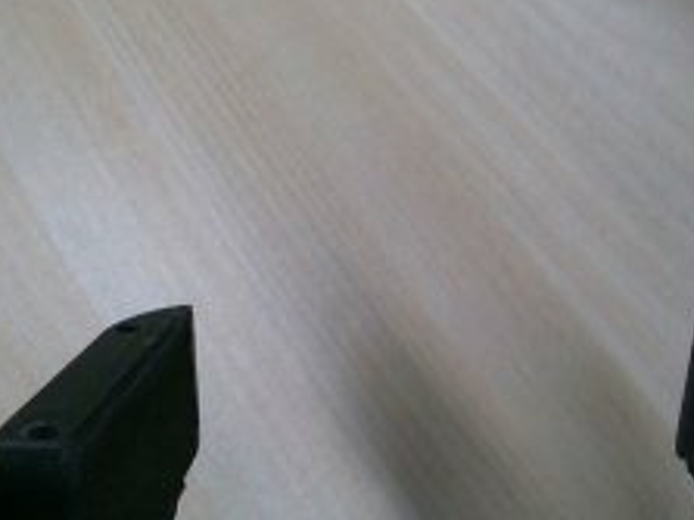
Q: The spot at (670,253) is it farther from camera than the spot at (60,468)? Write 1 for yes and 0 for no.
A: 1
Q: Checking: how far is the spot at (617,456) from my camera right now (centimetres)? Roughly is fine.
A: approx. 12 cm
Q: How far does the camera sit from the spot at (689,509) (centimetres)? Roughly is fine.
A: approx. 12 cm
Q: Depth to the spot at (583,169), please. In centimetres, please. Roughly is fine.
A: approx. 13 cm
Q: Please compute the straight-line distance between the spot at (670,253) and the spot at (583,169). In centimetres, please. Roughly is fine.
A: approx. 2 cm
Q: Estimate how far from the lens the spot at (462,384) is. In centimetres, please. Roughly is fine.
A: approx. 13 cm
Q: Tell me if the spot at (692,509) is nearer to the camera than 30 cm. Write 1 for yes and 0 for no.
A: 1
